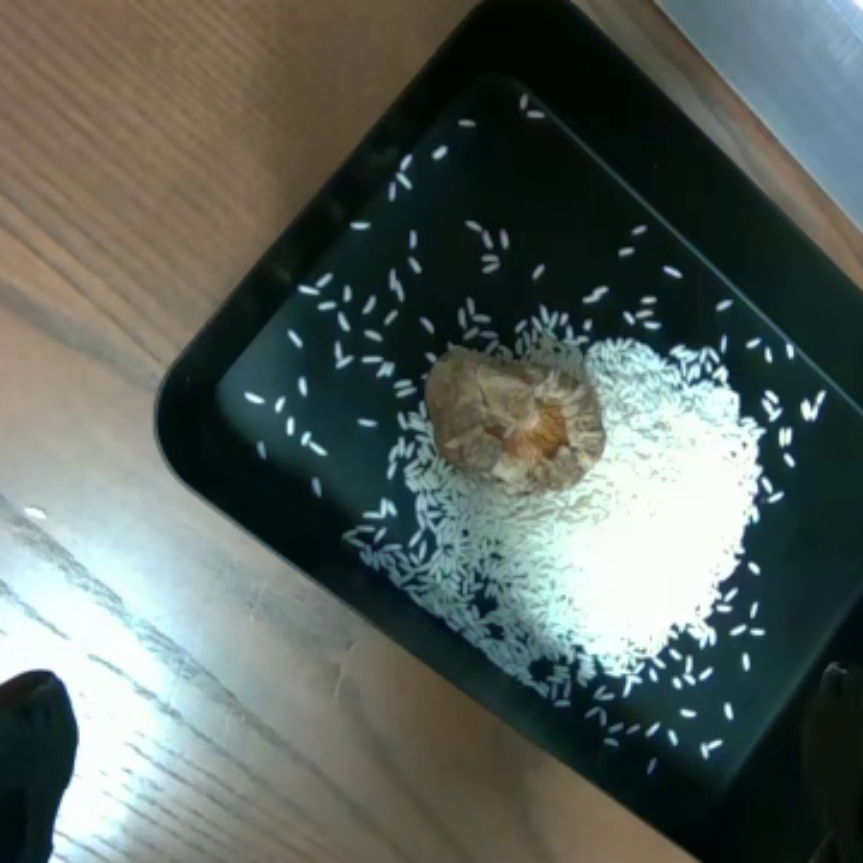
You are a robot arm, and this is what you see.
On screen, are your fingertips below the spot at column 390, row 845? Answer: no
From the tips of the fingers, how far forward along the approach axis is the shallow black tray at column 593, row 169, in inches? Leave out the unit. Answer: 8.8
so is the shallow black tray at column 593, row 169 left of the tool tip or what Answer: no
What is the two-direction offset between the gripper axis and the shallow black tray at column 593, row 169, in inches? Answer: right by 2.2, up by 1.3
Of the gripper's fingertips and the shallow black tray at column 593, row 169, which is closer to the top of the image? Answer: the shallow black tray at column 593, row 169
